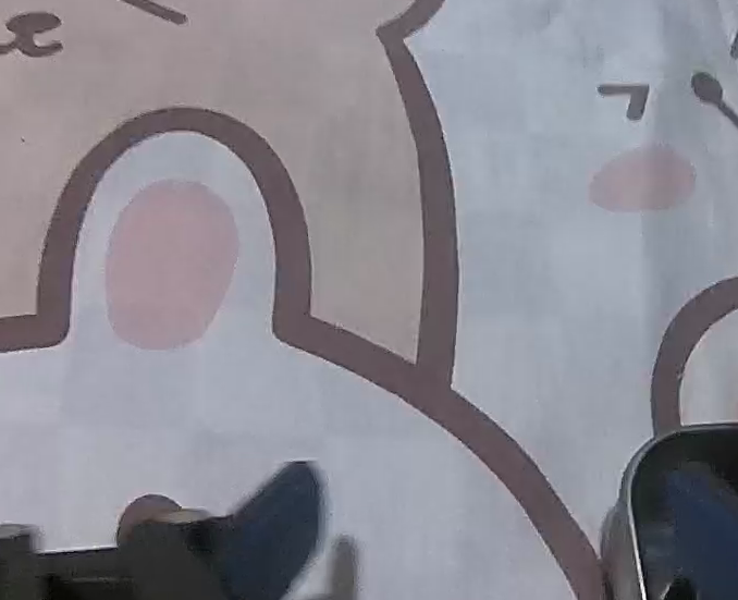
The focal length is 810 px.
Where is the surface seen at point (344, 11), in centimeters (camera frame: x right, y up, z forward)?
(-1.3, 12.2, 33.1)

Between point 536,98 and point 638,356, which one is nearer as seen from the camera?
point 638,356

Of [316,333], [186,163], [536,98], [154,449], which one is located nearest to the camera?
[154,449]

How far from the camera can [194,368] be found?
244 mm

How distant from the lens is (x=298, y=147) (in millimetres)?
290

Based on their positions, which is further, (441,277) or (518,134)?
(518,134)

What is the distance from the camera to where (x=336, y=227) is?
0.274 m

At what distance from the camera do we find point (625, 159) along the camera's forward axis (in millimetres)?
303

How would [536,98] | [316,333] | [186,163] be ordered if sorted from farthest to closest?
[536,98], [186,163], [316,333]

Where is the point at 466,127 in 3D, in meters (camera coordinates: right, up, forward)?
(0.036, 0.065, 0.303)

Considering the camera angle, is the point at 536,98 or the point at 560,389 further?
the point at 536,98

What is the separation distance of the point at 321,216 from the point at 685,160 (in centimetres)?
14.8

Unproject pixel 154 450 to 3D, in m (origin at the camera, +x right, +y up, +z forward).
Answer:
(-0.064, -0.043, 0.230)

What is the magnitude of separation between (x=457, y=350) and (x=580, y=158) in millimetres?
98

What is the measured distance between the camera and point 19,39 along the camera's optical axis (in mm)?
308

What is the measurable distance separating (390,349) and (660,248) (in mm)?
108

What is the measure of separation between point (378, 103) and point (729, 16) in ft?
0.643

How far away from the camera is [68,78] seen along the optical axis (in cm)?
29.9

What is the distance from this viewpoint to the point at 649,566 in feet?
0.570

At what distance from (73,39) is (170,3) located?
1.75 inches

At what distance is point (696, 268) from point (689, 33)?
0.139m

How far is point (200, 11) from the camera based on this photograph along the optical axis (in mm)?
323

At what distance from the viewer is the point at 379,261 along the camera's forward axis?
269 mm
